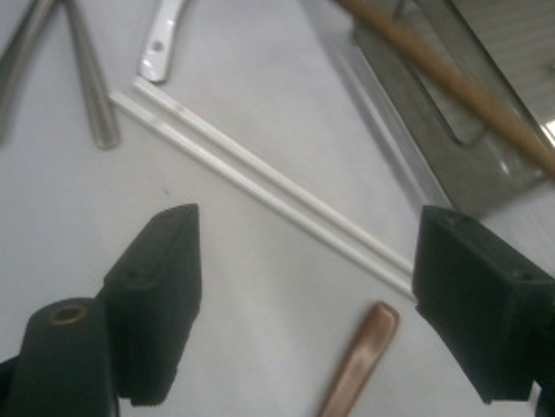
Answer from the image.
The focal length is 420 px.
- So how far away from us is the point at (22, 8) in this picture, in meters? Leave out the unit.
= 0.250
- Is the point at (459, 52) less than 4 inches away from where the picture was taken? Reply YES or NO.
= NO.
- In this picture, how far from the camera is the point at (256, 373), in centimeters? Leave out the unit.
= 19.6
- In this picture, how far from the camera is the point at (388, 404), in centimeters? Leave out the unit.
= 20.0
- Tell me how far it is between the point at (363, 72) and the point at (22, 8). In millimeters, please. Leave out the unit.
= 215
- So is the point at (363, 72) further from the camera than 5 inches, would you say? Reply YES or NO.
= YES.
